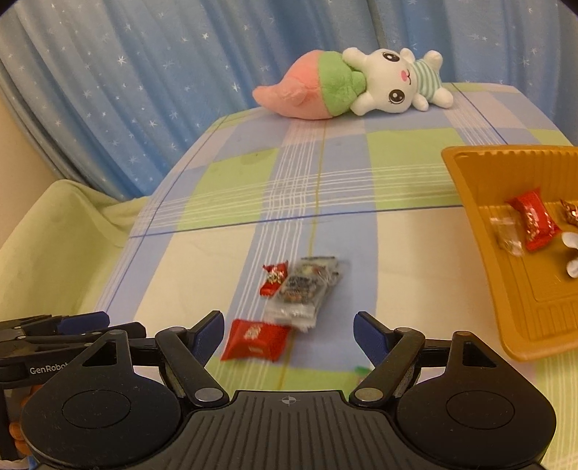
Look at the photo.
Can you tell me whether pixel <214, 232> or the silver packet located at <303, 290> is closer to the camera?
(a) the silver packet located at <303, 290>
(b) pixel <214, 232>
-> a
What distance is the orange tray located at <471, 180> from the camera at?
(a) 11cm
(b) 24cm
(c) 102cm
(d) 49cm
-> b
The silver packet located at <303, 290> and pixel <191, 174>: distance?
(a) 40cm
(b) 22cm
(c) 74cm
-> a
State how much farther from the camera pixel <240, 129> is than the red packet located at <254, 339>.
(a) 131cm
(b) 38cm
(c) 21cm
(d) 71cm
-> b
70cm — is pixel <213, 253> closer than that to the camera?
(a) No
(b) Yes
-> b
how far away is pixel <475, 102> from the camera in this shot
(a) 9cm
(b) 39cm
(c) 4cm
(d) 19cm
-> b
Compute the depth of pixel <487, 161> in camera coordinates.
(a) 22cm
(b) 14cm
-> a
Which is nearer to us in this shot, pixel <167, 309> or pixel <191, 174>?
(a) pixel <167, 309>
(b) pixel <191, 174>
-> a
